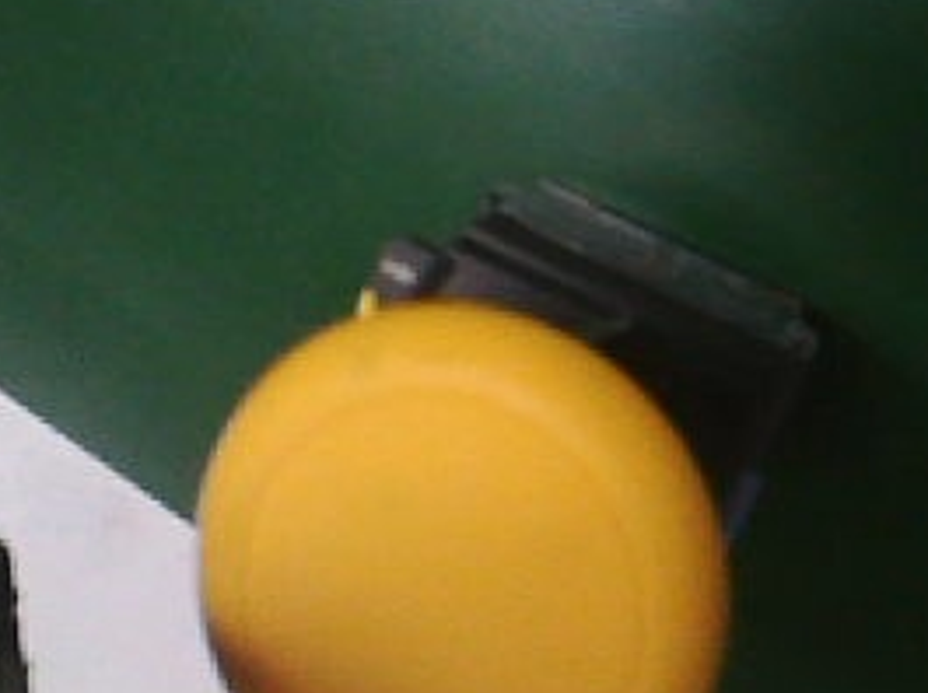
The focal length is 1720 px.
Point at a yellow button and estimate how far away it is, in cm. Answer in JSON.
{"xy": [456, 530], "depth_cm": 10.9}
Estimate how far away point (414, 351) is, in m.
0.112
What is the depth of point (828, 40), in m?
0.183
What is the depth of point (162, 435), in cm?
20.6
